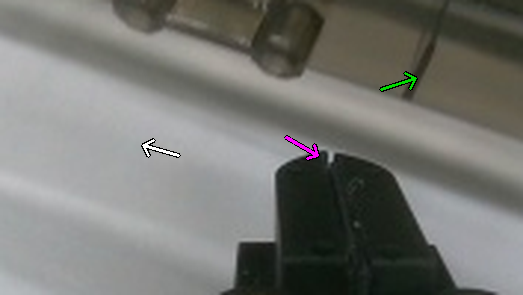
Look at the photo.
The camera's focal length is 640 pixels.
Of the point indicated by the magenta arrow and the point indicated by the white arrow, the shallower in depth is the point indicated by the magenta arrow.
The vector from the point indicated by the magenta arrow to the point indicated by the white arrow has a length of 8.4 cm.
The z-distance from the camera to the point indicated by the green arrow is 11.5 cm.
